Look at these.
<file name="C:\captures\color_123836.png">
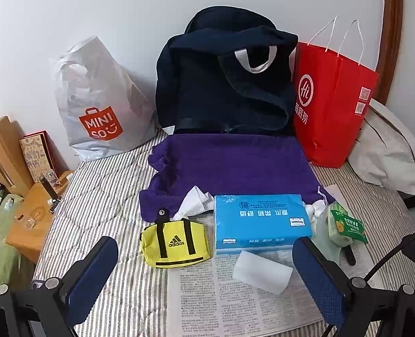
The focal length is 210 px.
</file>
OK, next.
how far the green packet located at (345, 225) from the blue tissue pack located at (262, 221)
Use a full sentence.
As the crow flies, the green packet located at (345, 225) to the blue tissue pack located at (262, 221) is 160 mm.

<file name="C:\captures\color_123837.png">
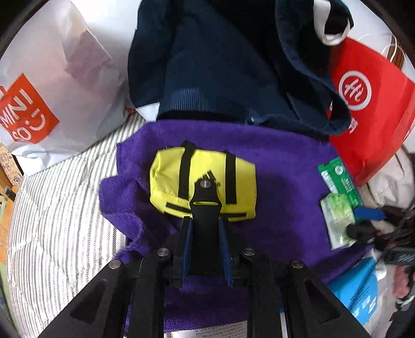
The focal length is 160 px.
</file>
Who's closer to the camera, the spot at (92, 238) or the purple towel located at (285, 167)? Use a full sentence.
Comparing the spot at (92, 238) with the purple towel located at (285, 167), the nearer to the camera is the spot at (92, 238).

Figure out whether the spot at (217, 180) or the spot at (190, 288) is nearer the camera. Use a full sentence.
Comparing the spot at (190, 288) with the spot at (217, 180), the nearer to the camera is the spot at (190, 288).

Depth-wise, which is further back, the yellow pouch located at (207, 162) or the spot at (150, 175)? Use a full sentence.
Ranking the yellow pouch located at (207, 162) and the spot at (150, 175) by depth, the farther comes out as the yellow pouch located at (207, 162).

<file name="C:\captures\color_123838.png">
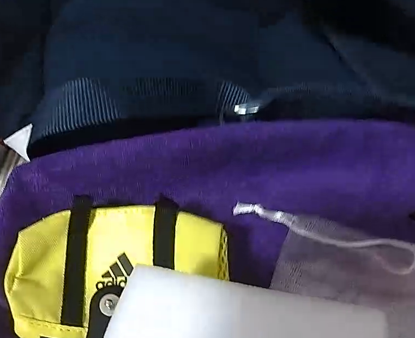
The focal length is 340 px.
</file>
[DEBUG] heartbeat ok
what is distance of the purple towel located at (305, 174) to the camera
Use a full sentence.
The camera is separated from the purple towel located at (305, 174) by 208 mm.

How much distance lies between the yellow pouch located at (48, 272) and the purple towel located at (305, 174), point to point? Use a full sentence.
The yellow pouch located at (48, 272) and the purple towel located at (305, 174) sit about 160 mm from each other.

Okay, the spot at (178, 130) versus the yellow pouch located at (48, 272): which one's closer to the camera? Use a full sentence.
Weighing the spot at (178, 130) against the yellow pouch located at (48, 272) for camera distance, the nearer is the yellow pouch located at (48, 272).

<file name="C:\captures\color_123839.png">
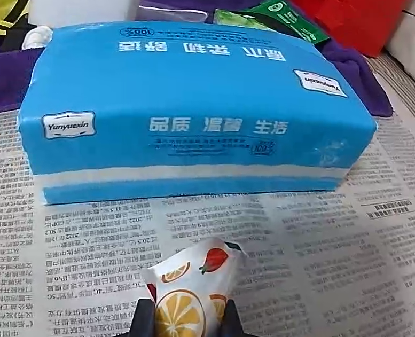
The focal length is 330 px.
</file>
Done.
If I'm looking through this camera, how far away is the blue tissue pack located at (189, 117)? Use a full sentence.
Measured from the camera, the blue tissue pack located at (189, 117) is 121 mm away.

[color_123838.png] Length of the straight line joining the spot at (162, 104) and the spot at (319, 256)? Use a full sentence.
The straight-line distance between the spot at (162, 104) and the spot at (319, 256) is 123 mm.

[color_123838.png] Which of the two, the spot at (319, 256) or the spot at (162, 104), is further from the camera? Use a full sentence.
Of the spot at (319, 256) and the spot at (162, 104), the camera is farther from the spot at (162, 104).

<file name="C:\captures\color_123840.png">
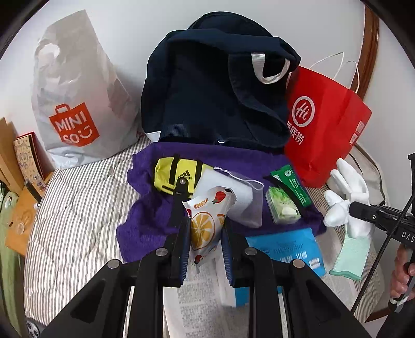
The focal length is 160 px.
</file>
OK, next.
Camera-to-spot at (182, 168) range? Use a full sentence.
From where the picture was taken, the spot at (182, 168) is about 296 mm away.

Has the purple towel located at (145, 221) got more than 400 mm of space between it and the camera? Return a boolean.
false

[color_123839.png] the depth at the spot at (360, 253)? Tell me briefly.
The spot at (360, 253) is at a depth of 155 mm.

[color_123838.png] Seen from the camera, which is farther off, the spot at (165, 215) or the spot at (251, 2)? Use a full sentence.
Depth comparison of the spot at (165, 215) and the spot at (251, 2): the farther is the spot at (251, 2).

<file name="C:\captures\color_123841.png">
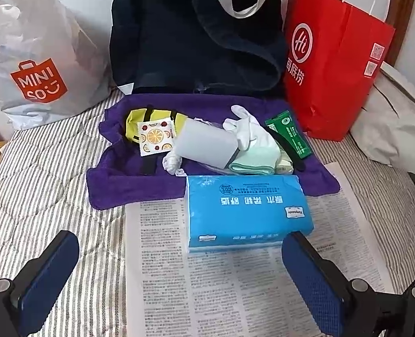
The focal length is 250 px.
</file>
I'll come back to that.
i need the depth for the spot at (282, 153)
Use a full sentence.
From the lens, the spot at (282, 153) is about 397 mm away.

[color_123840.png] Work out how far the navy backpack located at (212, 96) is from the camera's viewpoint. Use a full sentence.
Measured from the camera, the navy backpack located at (212, 96) is 347 mm away.

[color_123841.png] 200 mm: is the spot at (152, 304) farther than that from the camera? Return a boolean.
true

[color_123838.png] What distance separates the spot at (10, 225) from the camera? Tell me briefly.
The spot at (10, 225) sits 161 mm from the camera.

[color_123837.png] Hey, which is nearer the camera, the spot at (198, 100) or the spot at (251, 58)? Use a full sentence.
Looking at the spot at (198, 100) and the spot at (251, 58), what sits nearer the lens is the spot at (198, 100).

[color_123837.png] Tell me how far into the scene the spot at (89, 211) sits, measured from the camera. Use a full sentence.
From the lens, the spot at (89, 211) is about 145 mm away.

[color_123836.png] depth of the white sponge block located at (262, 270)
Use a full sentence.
Measured from the camera, the white sponge block located at (262, 270) is 252 mm away.

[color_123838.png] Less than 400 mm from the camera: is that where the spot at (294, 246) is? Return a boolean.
true

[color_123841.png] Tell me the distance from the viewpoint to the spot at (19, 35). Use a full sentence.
The range from the camera to the spot at (19, 35) is 243 mm.

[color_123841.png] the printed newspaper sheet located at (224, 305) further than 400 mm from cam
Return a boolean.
false

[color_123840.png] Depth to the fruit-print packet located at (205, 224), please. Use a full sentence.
Along the camera's viewing axis, the fruit-print packet located at (205, 224) is 106 mm out.

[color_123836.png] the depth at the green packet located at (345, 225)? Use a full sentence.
Looking through the camera, the green packet located at (345, 225) is about 299 mm away.

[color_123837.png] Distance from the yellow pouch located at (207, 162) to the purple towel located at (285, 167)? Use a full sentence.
The segment joining the purple towel located at (285, 167) and the yellow pouch located at (207, 162) has a length of 128 mm.

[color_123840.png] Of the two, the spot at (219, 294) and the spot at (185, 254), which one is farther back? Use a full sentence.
Seen from the camera, of the spot at (219, 294) and the spot at (185, 254) the further one is the spot at (219, 294).

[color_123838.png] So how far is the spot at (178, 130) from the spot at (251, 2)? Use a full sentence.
The distance from the spot at (178, 130) to the spot at (251, 2) is 119 mm.

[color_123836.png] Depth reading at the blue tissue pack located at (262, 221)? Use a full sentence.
The camera sees the blue tissue pack located at (262, 221) at a depth of 304 mm.

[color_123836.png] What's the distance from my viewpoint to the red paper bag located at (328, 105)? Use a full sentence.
The distance from the camera to the red paper bag located at (328, 105) is 383 mm.

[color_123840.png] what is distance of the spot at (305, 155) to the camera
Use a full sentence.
The camera sees the spot at (305, 155) at a depth of 328 mm.

